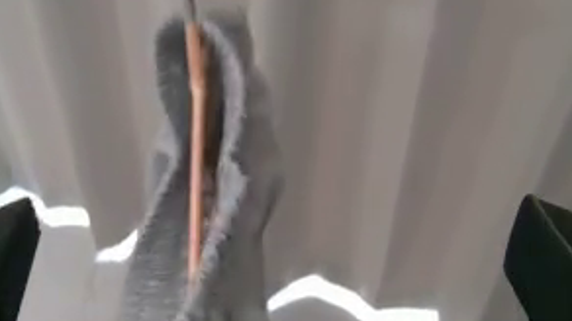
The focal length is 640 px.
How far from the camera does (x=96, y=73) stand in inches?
47.44

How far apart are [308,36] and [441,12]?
20.0 cm

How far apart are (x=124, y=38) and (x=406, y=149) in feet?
1.75

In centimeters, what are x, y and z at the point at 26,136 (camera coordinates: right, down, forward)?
(-59.0, -5.7, 140.4)

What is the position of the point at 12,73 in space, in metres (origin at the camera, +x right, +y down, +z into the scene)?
(-0.562, -0.180, 1.279)

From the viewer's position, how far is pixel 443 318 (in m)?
1.30

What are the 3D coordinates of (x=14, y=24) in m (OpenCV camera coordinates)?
(-0.512, -0.257, 1.183)

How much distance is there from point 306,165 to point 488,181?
0.31 m

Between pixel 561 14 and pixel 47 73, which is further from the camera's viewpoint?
pixel 47 73

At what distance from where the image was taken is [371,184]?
3.776ft

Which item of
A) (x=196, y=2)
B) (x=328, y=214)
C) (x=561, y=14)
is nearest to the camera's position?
(x=561, y=14)

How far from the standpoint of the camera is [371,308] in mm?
1358

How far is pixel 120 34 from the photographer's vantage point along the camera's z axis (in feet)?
3.76

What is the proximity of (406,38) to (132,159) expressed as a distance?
0.67 metres

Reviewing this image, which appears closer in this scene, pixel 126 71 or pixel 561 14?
pixel 561 14

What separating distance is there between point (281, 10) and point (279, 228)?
46.3 cm

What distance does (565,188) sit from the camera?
0.99 metres

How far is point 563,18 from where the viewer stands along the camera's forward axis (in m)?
0.84

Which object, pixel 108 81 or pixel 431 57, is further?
pixel 108 81

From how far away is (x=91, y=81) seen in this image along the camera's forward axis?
3.977ft

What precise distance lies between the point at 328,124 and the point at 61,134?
1.952 feet

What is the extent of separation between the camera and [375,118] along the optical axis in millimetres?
1053

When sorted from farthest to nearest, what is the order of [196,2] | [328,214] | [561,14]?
[328,214] > [196,2] > [561,14]
